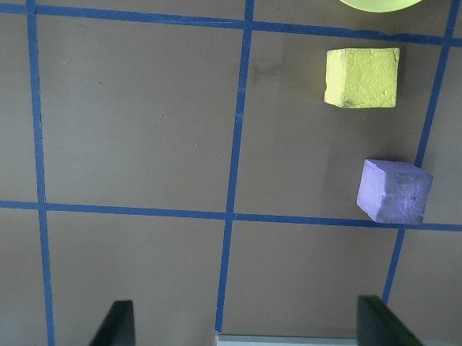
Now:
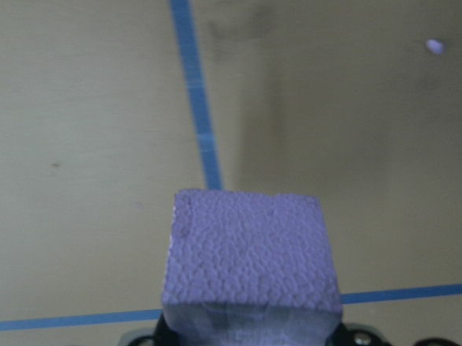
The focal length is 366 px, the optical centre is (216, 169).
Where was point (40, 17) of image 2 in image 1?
[184, 46]
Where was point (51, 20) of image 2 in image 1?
[188, 49]
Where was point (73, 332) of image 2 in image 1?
[131, 220]
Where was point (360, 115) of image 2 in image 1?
[309, 119]
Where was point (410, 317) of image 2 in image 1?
[321, 239]
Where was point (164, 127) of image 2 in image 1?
[222, 107]
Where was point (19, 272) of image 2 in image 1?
[116, 174]
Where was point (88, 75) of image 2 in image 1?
[196, 75]
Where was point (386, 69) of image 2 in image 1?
[322, 101]
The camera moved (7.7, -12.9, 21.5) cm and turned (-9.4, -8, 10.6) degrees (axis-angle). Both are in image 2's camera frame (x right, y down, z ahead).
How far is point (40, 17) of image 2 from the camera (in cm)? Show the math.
In image 1: (184, 46)
Lens distortion: small
With the camera's turn undone = (184, 46) rotated by (9.4, 8, -10.6) degrees = (205, -20)
Parallax in x = 205 - 40 = 165 px
Pixels from centre = 205 - 216 = -11 px
Depth = (focal length × move right - pixels from centre × move ahead) / parallax = (366 × 7.7 - (-11) × 21.5) / 165 = (2818.2 - (-236.5)) / 165 = 3054.7 / 165 = 18.5 cm
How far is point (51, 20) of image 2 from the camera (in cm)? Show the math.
In image 1: (188, 49)
Lens distortion: small
With the camera's turn undone = (188, 49) rotated by (9.4, 8, -10.6) degrees = (210, -18)
Parallax in x = 210 - 51 = 159 px
Pixels from centre = 210 - 216 = -6 px
Depth = (focal length × move right - pixels from centre × move ahead) / parallax = (366 × 7.7 - (-6) × 21.5) / 159 = (2818.2 - (-129)) / 159 = 2947.2 / 159 = 18.5 cm
